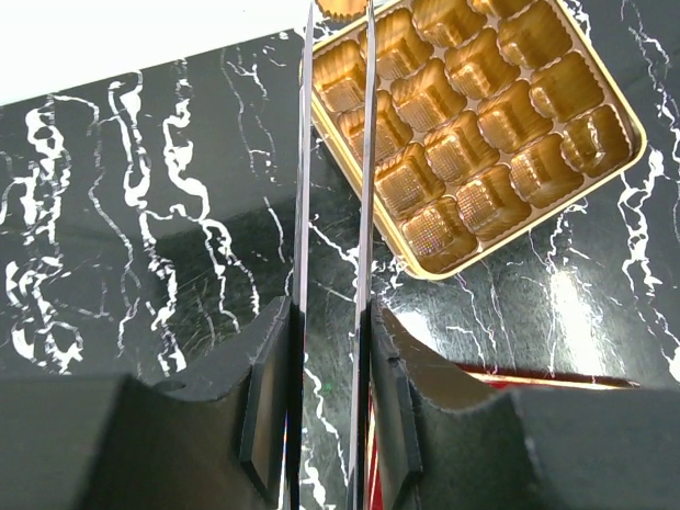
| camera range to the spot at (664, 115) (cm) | 34.5 |
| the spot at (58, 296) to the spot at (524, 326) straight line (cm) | 37.4 |
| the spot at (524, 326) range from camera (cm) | 33.8 |
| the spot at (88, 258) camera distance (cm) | 34.0 |
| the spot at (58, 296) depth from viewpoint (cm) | 33.9 |
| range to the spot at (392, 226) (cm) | 28.5 |
